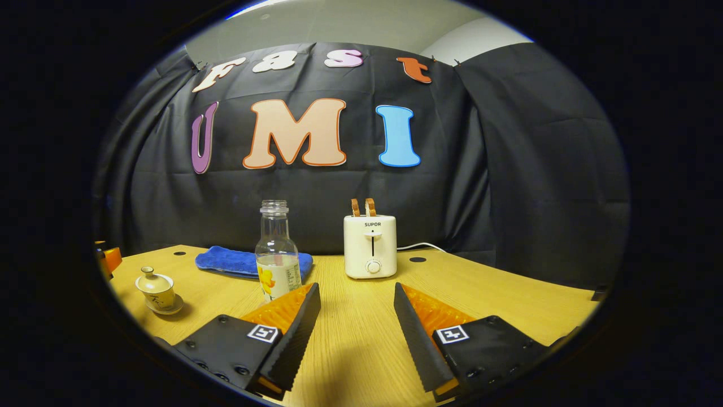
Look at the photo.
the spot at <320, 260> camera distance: 56 cm
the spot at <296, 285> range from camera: 21 cm
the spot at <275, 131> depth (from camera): 55 cm
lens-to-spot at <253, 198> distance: 56 cm
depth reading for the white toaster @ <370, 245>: 38 cm
